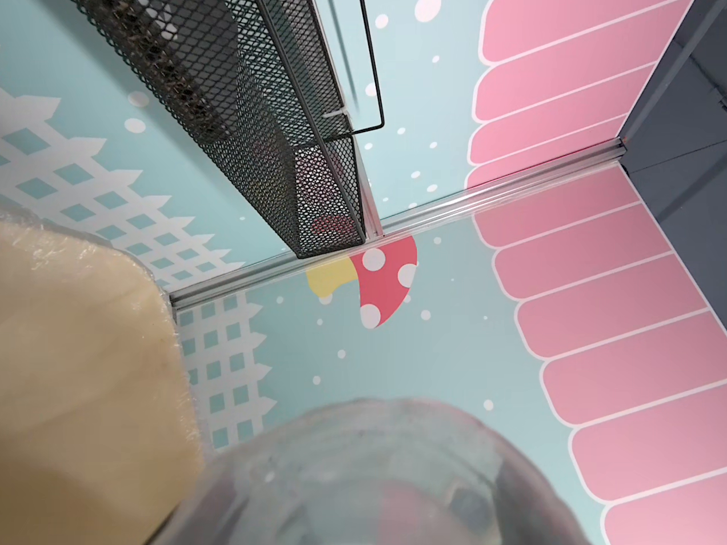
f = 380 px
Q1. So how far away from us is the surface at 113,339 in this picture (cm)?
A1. 27.1 cm

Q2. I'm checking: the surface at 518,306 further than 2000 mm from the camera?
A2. Nope

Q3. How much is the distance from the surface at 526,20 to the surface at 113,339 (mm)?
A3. 550 mm

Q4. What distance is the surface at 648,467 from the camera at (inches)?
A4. 23.1 in

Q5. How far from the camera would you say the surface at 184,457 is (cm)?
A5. 26.6 cm

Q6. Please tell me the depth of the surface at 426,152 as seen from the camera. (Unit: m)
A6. 0.642 m

